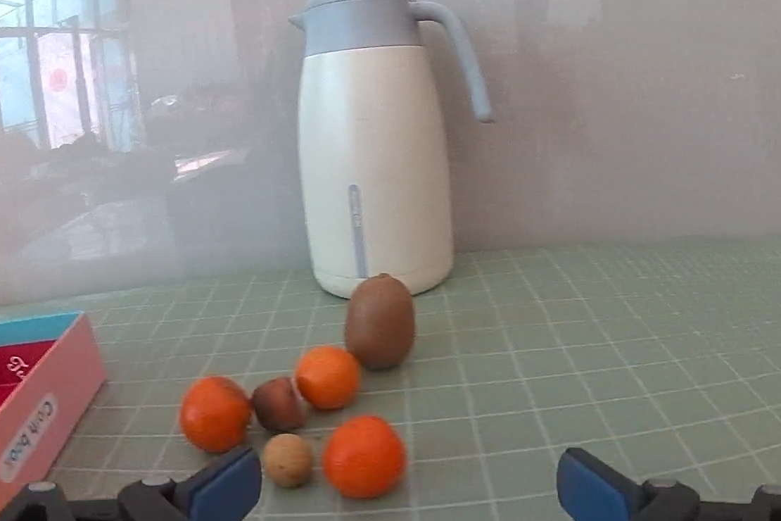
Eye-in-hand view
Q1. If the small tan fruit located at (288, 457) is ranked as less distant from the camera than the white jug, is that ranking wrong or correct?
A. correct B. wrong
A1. A

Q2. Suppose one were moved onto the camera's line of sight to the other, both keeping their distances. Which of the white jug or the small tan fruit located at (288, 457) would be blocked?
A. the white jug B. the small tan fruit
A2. A

